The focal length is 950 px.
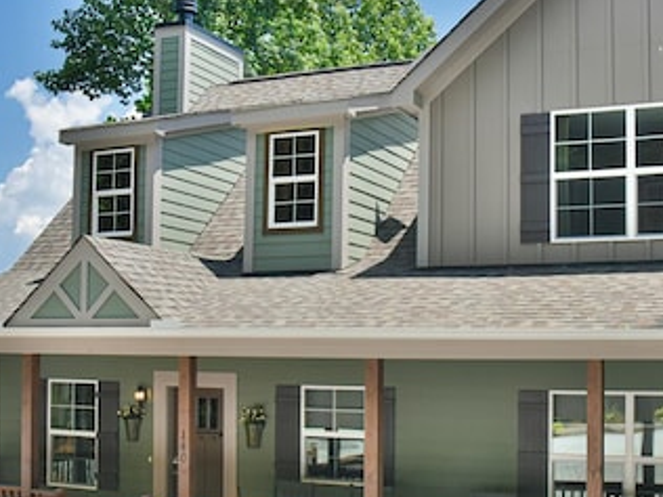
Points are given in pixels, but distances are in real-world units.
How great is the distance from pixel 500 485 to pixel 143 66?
19143mm

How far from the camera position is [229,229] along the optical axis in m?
14.1

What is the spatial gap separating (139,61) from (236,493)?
56.0 ft

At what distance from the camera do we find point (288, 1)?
26.1 m

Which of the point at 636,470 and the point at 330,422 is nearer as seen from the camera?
the point at 636,470

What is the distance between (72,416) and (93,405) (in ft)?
1.36

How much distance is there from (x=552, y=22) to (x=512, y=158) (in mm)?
1575

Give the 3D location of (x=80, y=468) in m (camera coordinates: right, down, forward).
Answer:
(-3.46, 3.06, 13.25)

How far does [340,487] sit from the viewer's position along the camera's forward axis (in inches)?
446

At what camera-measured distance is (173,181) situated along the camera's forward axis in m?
13.8

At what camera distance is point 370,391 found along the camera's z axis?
9095 mm

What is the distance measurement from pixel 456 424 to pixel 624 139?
12.2ft

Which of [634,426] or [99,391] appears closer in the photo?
[634,426]

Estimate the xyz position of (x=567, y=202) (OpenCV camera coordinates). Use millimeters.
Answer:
(2645, -517, 10472)

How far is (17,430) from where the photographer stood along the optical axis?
13.9m

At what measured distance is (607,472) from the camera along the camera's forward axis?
9744mm

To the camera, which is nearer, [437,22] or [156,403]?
[156,403]

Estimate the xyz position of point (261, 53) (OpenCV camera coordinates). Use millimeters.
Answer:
(-1859, -5224, 25939)

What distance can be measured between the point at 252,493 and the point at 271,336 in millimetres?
3400

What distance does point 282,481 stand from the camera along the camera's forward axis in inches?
461

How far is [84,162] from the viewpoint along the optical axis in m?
14.4

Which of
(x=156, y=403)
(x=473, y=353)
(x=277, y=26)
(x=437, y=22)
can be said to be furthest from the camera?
(x=437, y=22)

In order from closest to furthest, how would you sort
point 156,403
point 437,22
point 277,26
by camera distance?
point 156,403, point 277,26, point 437,22
